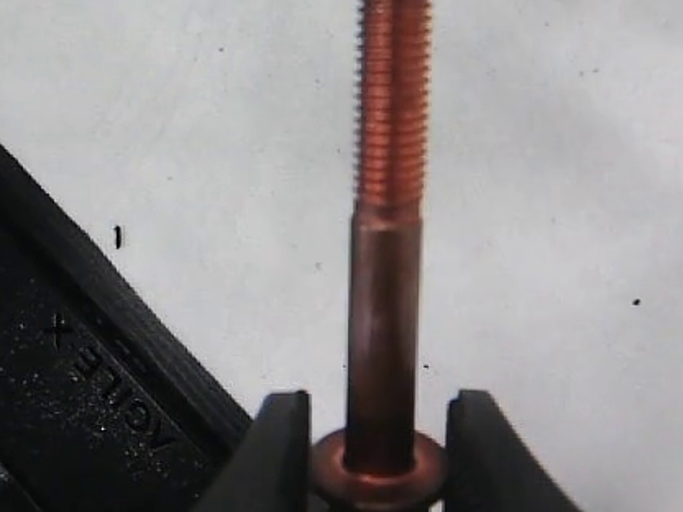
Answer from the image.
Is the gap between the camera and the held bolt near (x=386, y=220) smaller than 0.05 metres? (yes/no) no
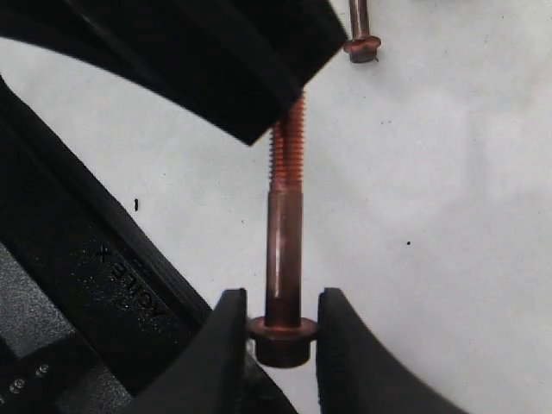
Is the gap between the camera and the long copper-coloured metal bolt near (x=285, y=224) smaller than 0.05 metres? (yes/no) no
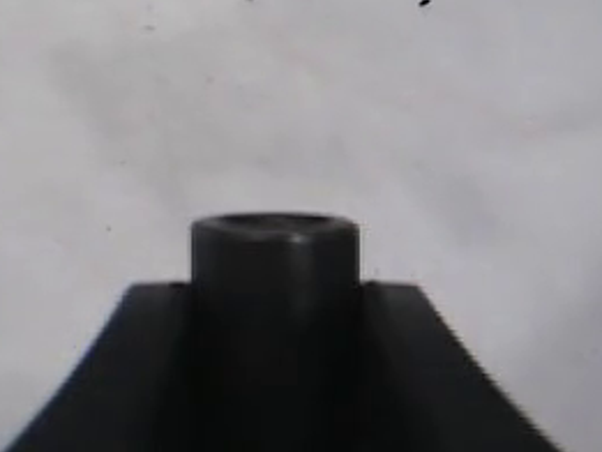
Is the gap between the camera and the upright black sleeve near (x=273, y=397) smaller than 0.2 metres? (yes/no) yes
